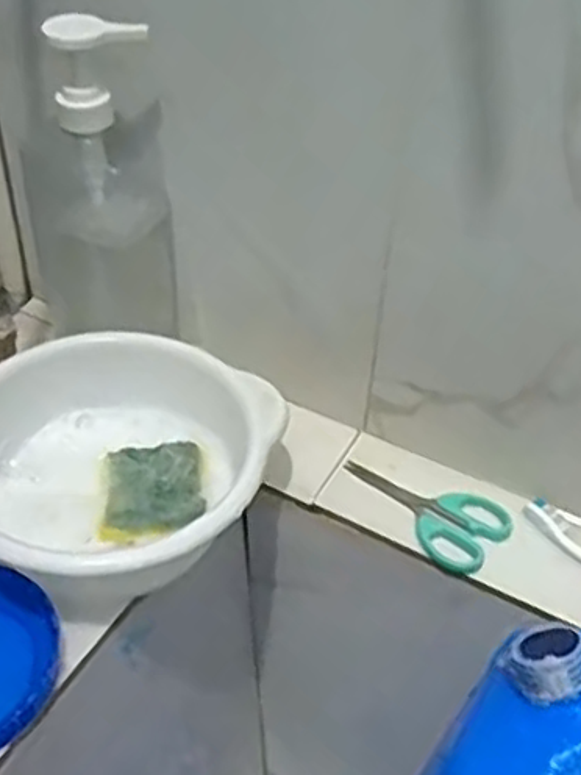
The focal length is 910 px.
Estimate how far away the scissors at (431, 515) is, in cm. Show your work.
Edges: (346, 469), (509, 514)
Real size parallel to the image plane ≈ 12.1 cm
Size in the image = sqrt((509 - 346)^2 + (514 - 469)^2) = 169 px
Distance = focal length * real size / size in the image = 910 * 12.1 / 169 = 65.2 cm
